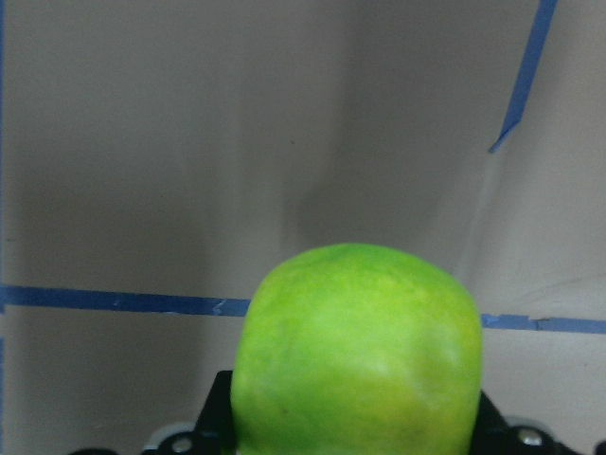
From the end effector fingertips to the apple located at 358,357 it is 0.019 metres.
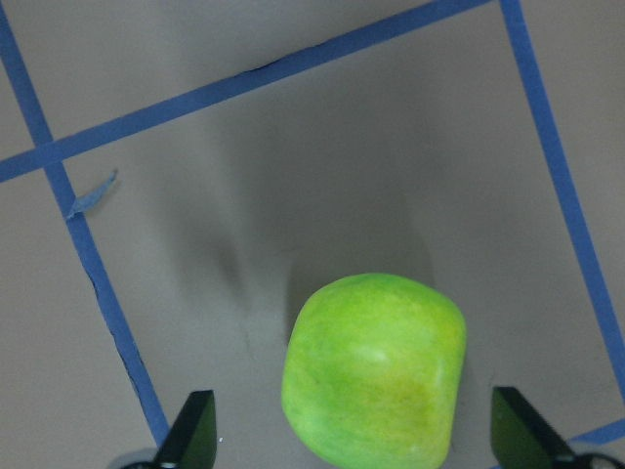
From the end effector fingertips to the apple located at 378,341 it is 0.026 metres.
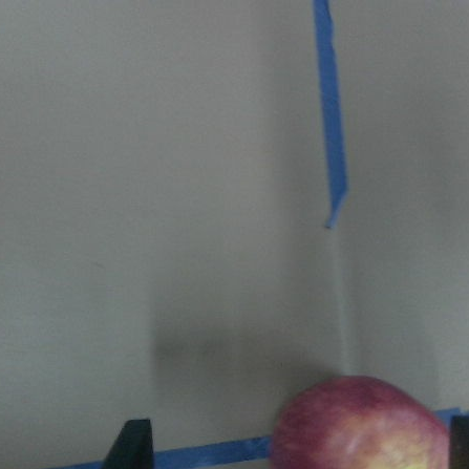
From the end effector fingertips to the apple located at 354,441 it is 0.030 metres.
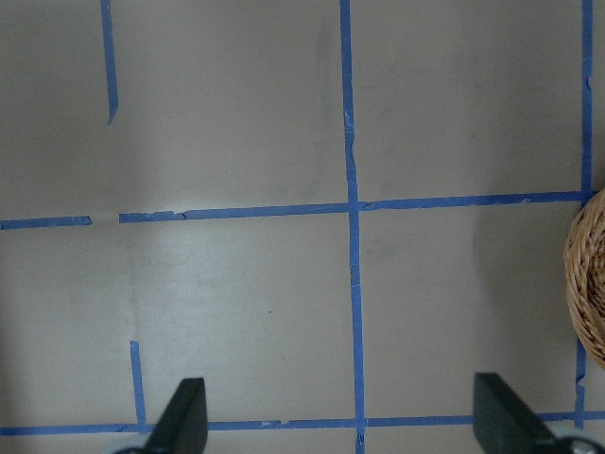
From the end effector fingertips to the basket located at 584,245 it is 0.319 metres.
